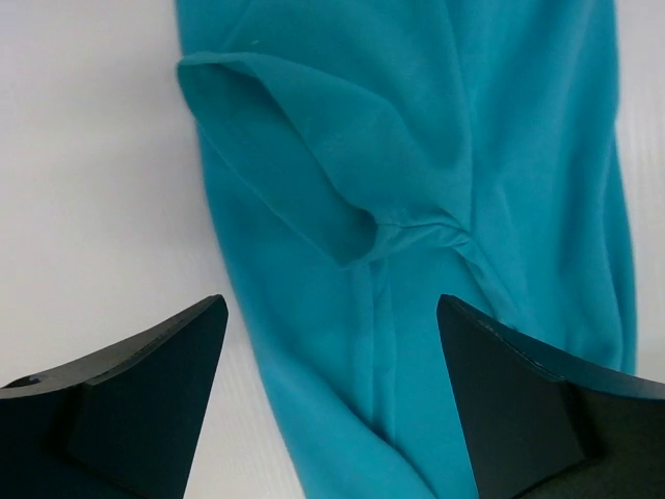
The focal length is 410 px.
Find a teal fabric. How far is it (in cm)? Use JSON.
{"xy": [405, 151], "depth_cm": 20.2}
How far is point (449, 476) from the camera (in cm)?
26.6
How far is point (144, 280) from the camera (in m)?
0.237
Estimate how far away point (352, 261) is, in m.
0.216
